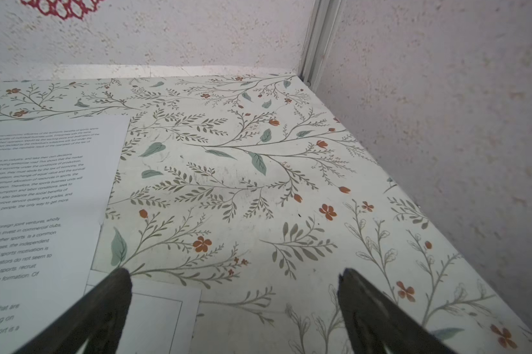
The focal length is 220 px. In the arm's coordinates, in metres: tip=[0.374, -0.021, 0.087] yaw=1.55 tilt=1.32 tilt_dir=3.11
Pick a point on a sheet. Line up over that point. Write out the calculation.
Sheet: pixel (20, 180)
Where the gripper would land: (228, 331)
Offset right in the image ≈ -0.215 m
Offset up in the image ≈ 0.118 m
Image right, in the arm's axes = (cos(yaw), sin(yaw)) = (cos(1.55), sin(1.55)) = (0.021, 1.000)
Image up, in the arm's axes = (-sin(yaw), cos(yaw)) = (-1.000, 0.021)
Move = offset right × image right + offset up × image up = -0.215 × (0.021, 1.000) + 0.118 × (-1.000, 0.021) = (-0.123, -0.213) m
Target = tip + move = (0.374, -0.021) + (-0.123, -0.213) = (0.251, -0.234) m
Length of the move = √((-0.123)² + (-0.213)²) = 0.246 m
Lined up already (within 0.02 m)? 0.246 ≥ 0.02, so no
